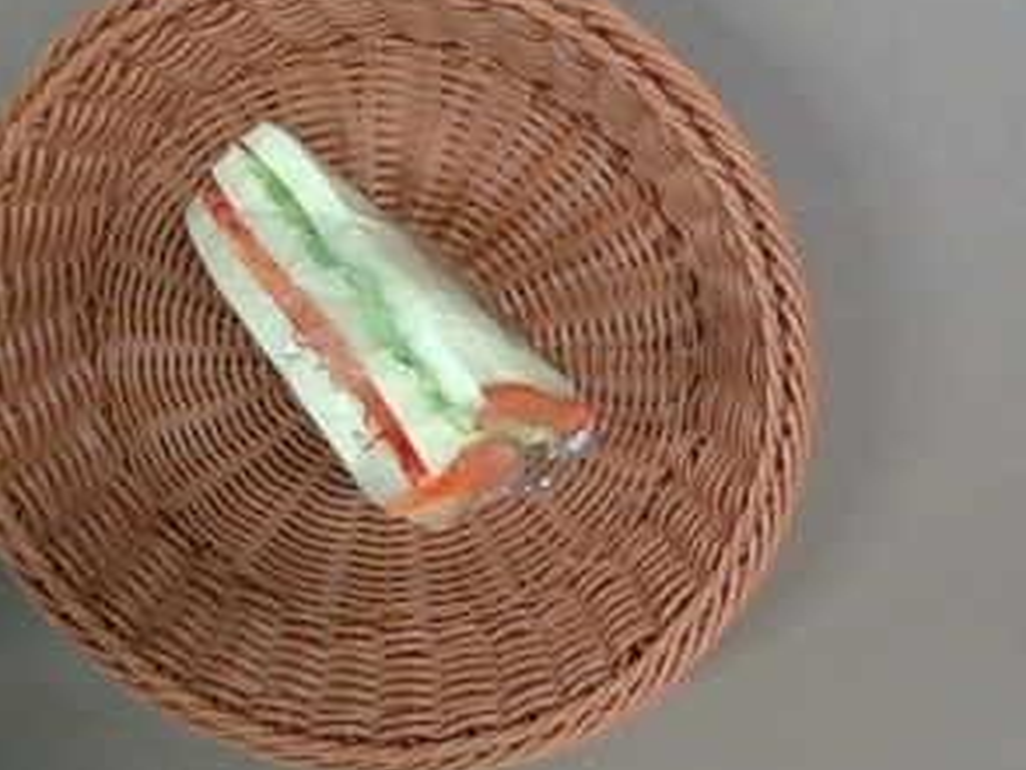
Of the sandwich at (383,323) and the basket at (54,463), the one farther from the camera is the basket.
The sandwich at (383,323) is approximately 5.9 centimetres in width.
